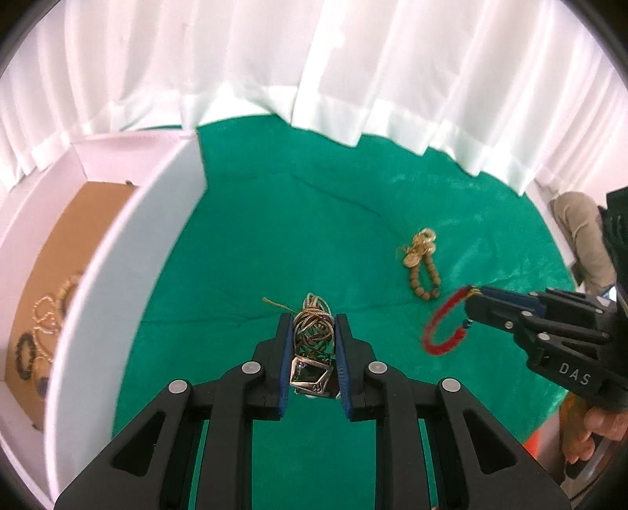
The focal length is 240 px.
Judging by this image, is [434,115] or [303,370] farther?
[434,115]

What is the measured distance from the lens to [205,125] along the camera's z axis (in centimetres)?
42.7

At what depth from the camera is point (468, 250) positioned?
33.6 centimetres

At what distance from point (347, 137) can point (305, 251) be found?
0.922 ft

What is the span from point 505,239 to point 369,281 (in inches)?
13.45

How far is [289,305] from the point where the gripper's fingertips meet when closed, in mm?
123

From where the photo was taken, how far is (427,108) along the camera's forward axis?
40.1 cm

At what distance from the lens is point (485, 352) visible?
0.784 ft

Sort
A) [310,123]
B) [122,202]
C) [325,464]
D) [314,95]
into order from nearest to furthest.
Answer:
1. [325,464]
2. [122,202]
3. [314,95]
4. [310,123]

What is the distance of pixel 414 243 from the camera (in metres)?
0.325

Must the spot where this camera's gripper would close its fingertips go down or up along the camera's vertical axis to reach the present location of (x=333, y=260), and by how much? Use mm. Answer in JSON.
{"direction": "up", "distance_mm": 33}

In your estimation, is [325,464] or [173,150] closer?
[325,464]

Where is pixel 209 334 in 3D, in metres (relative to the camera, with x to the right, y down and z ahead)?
(-0.101, 0.075, 0.219)

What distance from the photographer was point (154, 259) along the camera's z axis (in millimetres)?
231

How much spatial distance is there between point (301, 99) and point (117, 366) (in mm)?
521

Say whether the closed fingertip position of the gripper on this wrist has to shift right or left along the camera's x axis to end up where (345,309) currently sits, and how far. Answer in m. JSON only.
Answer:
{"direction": "right", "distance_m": 0.039}

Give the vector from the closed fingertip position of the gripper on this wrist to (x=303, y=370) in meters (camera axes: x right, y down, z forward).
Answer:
(-0.003, 0.019, -0.022)

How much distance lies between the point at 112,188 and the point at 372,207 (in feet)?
1.449

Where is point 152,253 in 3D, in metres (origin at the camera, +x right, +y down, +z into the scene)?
(-0.174, -0.006, 0.226)

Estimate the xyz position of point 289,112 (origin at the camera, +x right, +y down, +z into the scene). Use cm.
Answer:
(-4.4, -30.5, 43.8)

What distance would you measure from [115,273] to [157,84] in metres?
0.444

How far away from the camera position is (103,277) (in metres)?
0.149

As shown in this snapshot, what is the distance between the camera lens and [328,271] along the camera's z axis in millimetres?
281

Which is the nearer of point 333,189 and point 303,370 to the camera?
point 303,370

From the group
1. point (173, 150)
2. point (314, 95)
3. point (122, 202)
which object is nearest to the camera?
point (173, 150)

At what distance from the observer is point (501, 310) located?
0.112 meters

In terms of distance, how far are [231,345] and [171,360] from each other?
65 mm
